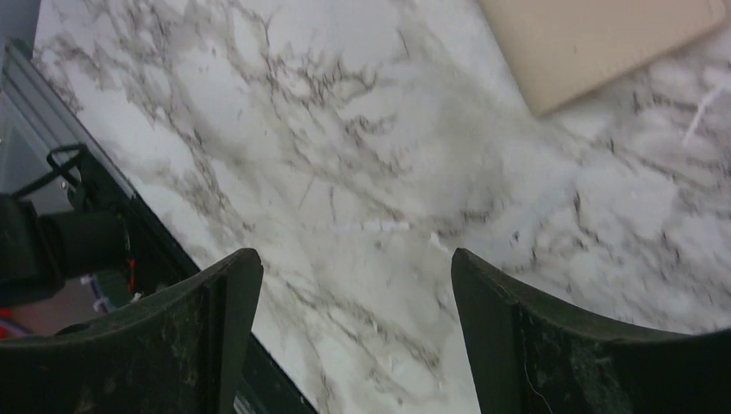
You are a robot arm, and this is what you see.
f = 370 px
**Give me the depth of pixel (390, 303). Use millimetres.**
245 millimetres

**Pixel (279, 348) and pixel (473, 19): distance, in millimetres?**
270 millimetres

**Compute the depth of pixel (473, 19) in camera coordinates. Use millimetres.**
193 millimetres

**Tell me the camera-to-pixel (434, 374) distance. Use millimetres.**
238 millimetres

